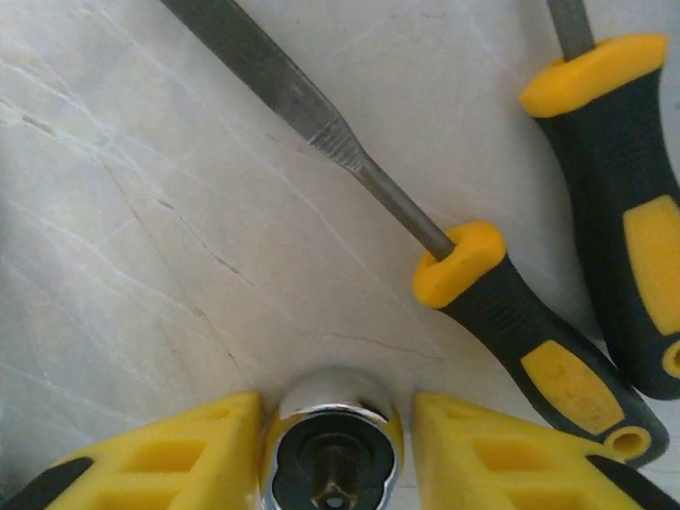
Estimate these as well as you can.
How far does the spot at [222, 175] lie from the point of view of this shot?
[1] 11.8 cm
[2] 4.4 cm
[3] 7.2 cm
[3]
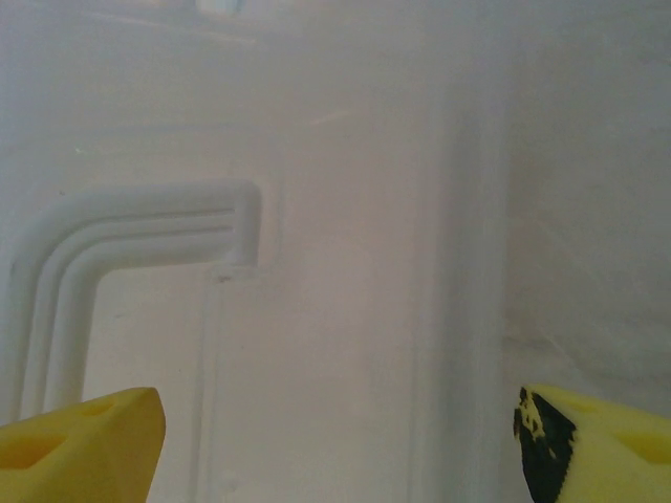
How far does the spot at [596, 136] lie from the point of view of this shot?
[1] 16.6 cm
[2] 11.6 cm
[2]
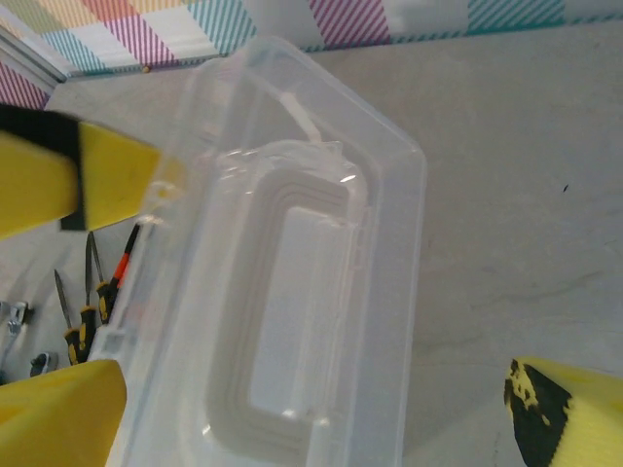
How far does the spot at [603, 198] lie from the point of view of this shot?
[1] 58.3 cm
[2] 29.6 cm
[2]
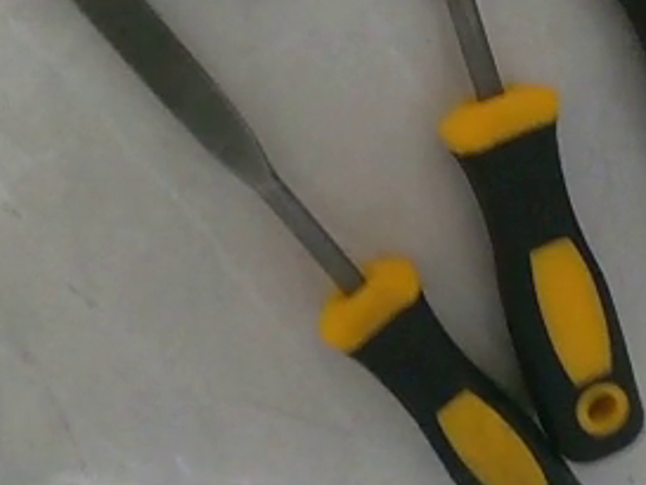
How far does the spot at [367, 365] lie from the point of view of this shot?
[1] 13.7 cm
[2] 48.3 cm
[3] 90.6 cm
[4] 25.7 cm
[1]
